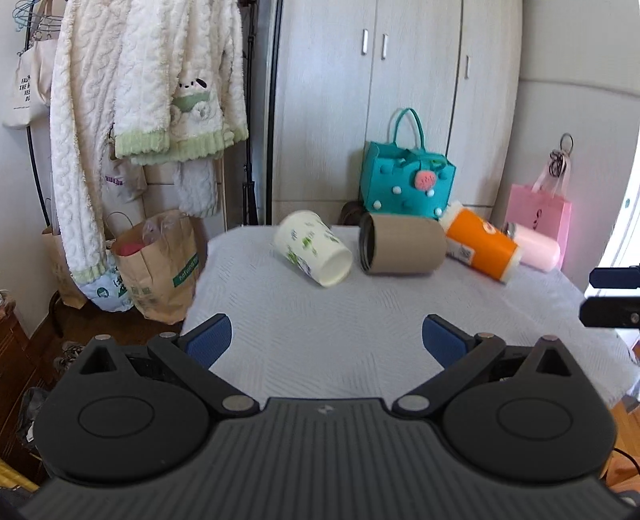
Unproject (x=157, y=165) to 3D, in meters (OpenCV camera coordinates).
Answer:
(-0.677, -0.333, 1.048)

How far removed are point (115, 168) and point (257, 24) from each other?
79.5cm

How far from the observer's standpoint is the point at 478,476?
0.115ft

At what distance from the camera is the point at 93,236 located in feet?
2.059

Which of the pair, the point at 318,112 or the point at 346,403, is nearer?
the point at 346,403

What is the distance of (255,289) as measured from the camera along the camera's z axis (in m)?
0.336

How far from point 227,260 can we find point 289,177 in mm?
722

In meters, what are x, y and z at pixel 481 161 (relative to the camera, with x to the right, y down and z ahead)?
(0.690, -0.379, 1.145)

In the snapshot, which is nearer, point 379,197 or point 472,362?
point 472,362

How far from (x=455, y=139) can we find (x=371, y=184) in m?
0.484

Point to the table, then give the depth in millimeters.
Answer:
[328,320], 305 millimeters

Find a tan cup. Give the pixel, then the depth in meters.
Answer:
[402,249], 0.349 meters

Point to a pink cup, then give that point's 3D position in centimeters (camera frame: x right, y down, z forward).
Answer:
[534,248], at (36.2, 0.1, 42.1)

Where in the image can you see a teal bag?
(404, 180)

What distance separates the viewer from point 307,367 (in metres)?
0.249

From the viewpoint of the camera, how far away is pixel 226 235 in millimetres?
433

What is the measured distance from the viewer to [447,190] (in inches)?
37.28

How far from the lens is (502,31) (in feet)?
2.764

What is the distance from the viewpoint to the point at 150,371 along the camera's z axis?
79 mm

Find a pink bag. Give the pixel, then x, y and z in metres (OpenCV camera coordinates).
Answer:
[539,212], at (0.815, -0.134, 0.907)

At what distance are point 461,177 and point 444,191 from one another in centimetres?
31.3

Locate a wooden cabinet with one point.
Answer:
(11, 351)

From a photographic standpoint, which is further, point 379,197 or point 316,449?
point 379,197
